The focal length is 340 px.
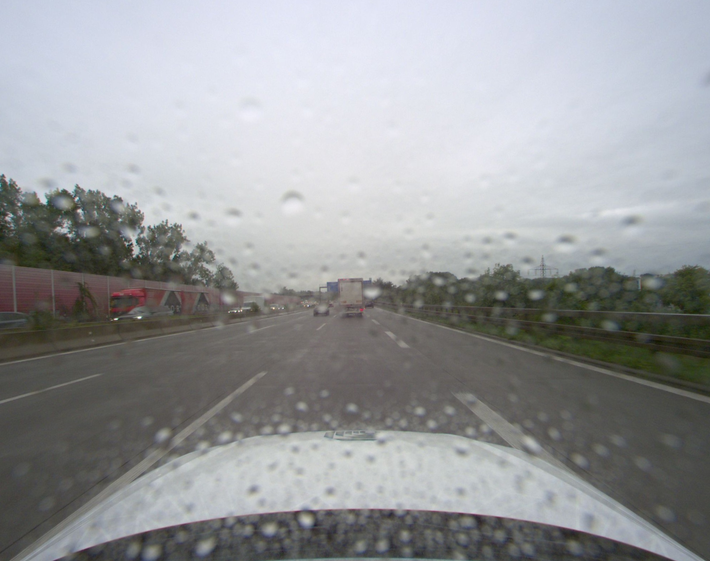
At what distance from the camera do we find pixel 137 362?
9258mm

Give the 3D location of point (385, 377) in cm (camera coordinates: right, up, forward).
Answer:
(62, -193, 683)

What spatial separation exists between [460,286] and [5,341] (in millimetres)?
73789

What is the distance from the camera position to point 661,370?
6433 mm

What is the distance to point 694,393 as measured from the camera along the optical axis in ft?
17.6

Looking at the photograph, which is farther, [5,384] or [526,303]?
[526,303]

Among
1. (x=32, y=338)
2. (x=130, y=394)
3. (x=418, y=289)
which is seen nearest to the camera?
(x=130, y=394)

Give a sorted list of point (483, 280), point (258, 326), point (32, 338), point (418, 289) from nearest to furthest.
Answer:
1. point (32, 338)
2. point (258, 326)
3. point (483, 280)
4. point (418, 289)

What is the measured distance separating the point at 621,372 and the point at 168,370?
1001 centimetres

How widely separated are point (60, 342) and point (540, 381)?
1551 cm

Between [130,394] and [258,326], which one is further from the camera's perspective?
[258,326]

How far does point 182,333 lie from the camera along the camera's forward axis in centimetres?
1961

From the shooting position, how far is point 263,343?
43.2ft

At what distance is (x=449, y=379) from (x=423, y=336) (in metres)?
7.82

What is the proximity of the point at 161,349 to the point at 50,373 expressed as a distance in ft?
14.3

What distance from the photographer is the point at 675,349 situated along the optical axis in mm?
6548

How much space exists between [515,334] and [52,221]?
74694mm

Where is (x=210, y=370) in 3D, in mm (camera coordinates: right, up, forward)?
(-3364, -2081, 7846)

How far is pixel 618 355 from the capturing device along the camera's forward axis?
765cm

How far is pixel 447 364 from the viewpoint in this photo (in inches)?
320

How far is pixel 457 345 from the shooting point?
38.3 feet

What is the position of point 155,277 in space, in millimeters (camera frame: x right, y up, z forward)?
(-35804, 499, 61163)

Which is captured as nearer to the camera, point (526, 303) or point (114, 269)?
point (526, 303)
